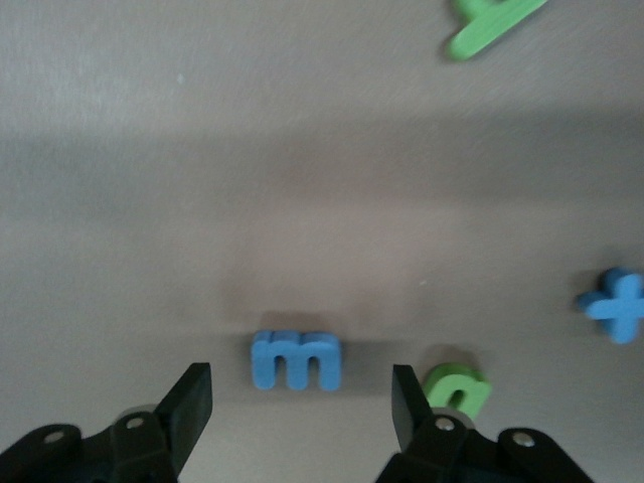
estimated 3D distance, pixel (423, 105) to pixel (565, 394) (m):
0.140
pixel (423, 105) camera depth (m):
0.134
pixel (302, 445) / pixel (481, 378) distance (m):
0.087
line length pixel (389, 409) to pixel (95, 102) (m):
0.170
